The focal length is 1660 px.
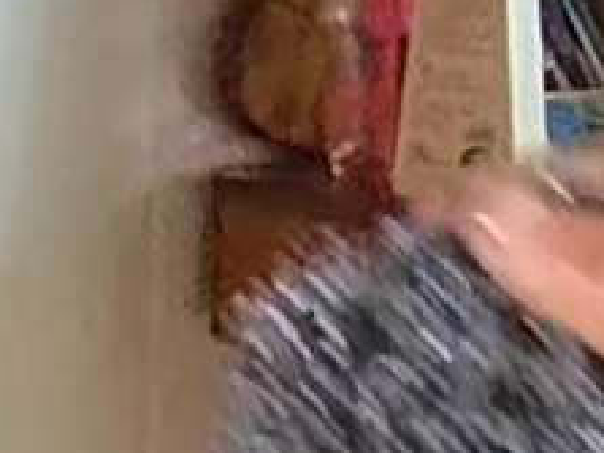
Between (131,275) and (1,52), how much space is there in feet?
0.57

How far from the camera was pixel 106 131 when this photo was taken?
1.02 meters

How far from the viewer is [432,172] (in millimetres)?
964

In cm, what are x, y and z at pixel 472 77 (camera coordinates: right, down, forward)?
(9.7, -8.5, 93.9)

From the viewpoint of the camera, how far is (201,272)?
1.08m

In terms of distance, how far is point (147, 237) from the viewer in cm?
105.5

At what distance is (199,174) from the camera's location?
106.9 centimetres

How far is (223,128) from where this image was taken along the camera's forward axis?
107.2 cm

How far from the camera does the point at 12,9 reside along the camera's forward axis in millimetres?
951

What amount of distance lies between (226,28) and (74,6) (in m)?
0.11

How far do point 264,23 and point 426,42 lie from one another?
0.460 ft

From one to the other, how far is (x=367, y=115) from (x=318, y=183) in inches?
2.16

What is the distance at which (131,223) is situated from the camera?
1044mm

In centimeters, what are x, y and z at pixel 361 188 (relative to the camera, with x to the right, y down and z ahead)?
(3.8, -2.4, 106.4)

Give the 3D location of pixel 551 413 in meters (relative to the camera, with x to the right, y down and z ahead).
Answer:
(0.042, 0.032, 0.282)

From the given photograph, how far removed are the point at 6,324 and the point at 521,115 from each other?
32.1 centimetres

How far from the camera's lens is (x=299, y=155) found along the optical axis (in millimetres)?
1070

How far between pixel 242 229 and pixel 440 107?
0.608 ft
